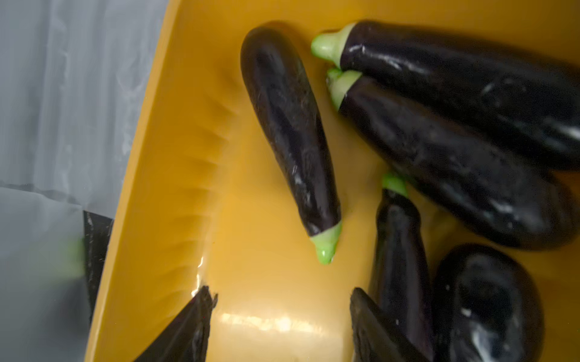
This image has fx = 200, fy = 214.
Work out how far pixel <358, 145> is from pixel <168, 288>. In inches, please.
Approx. 6.9 in
Between pixel <426, 69> and pixel <297, 126>, how far is it, in inches?
Approx. 2.9 in
How far is pixel <415, 126> from me, looking through this camera, in inches?
Approx. 4.2 in
So how far away from us is pixel <475, 194> in this picture, in inches?
Approx. 3.9 in
Estimate the distance between the camera and pixel <168, 288>. In inches, please.
Approx. 6.2 in
